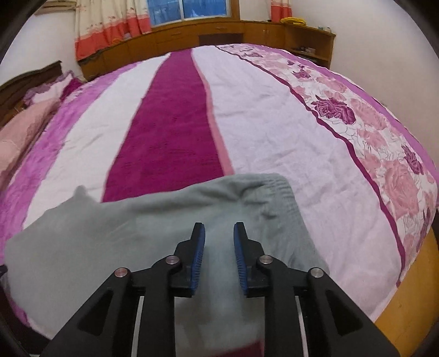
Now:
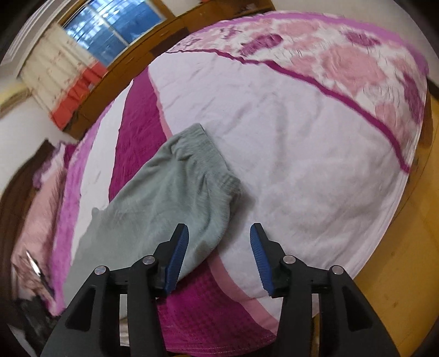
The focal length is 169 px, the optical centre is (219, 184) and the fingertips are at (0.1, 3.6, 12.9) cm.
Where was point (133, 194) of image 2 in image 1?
[161, 215]
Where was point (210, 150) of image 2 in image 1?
[300, 223]
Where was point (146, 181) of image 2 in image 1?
[188, 209]
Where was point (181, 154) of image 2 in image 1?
[267, 210]
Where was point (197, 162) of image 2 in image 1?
[283, 228]
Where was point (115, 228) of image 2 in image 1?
[113, 244]
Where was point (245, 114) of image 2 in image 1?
[325, 195]
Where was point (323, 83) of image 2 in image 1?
[381, 195]
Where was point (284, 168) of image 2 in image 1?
[344, 269]
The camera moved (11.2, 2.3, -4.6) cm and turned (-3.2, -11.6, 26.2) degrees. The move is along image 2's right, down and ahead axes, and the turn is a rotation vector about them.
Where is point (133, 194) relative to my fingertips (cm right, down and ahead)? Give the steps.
Match in image 1: (161, 215)
Lens distortion: too large to triangulate
Depth ~ 21.3 cm
Right of the camera ~ -11.9 cm
Down from the camera ~ 1.3 cm
Offset = (right, down, depth) - fingertips = (-11.9, 1.3, 21.3) - (0.1, 3.6, 12.9) = (-12.0, -2.3, 8.4) cm
If I closed now, would that point be between the fingertips? no
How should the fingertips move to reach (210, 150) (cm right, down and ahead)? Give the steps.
Match in image 1: (300, 223)
Lens distortion: noticeable, but triangulation still works here
Without the rotation = (300, 223) rotated by (3.2, 11.6, -26.2) degrees = (354, 165)
Disparity in x = 354 - 210 = 144 px
Pixels from centre = 354 - 219 = 135 px
Depth = (focal length * move right - pixels from centre * move ahead) / disparity = (169 * 11.2 - 135 * (-4.6)) / 144 = (1892.8 - (-621)) / 144 = 2513.8 / 144 = 17.5 cm
Right of the camera = (x - centre x) * depth / focal length = (210 - 219) * 17.5 / 169 = -0.9 cm
Down from the camera = (y - centre y) * depth / focal length = (150 - 184) * 17.5 / 169 = -3.5 cm
Offset = (right, down, depth) - fingertips = (-0.9, -3.5, 17.5) - (0.1, 3.6, 12.9) = (-1.0, -7.1, 4.6) cm
If I closed now, would that point be between the fingertips? no
